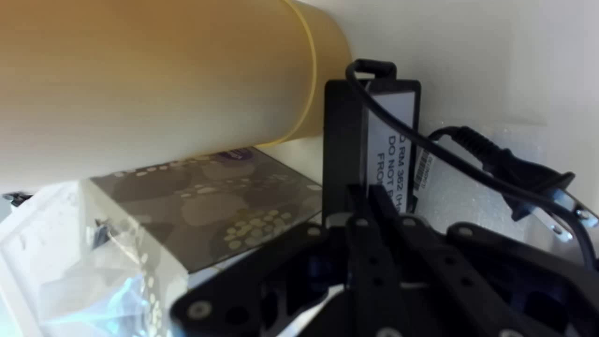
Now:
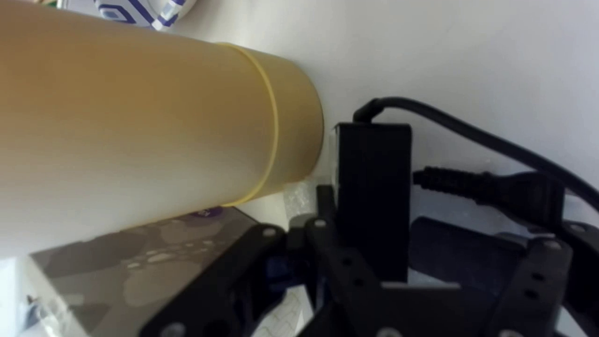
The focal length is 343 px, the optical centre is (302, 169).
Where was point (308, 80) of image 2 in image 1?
[340, 29]
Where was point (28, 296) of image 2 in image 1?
[95, 219]
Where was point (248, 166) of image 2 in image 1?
[290, 106]
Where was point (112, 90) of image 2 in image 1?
[191, 28]
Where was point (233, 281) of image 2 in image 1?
on the gripper
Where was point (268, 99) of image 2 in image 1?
[309, 45]
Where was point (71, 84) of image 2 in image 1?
[162, 21]
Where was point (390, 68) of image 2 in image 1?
[419, 16]
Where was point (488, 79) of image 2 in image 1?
[511, 26]
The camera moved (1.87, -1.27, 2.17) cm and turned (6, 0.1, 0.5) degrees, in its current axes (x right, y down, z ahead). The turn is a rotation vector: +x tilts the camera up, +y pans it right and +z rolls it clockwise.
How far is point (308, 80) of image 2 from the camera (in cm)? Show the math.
Same point in image 1: (340, 29)
Lens distortion: small
Without the rotation = (340, 29) rotated by (-6, -0.1, -0.5) degrees = (337, 69)
Shift in x = 337 - 308 = 29 px
Pixels from centre = 337 - 302 = 35 px
Depth = (focal length * move right - pixels from centre * move ahead) / shift = (343 * 1.87 - 35 * 2.17) / 29 = (641.41 - 75.95) / 29 = 565.46 / 29 = 19.5 cm
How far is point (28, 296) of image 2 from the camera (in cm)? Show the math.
Same point in image 1: (95, 219)
Lens distortion: small
Without the rotation = (95, 219) rotated by (-6, -0.1, -0.5) degrees = (90, 258)
Shift in x = 90 - 28 = 62 px
Pixels from centre = 90 - 302 = -212 px
Depth = (focal length * move right - pixels from centre * move ahead) / shift = (343 * 1.87 - (-212) * 2.17) / 62 = (641.41 - (-460.04)) / 62 = 1101.45 / 62 = 17.8 cm
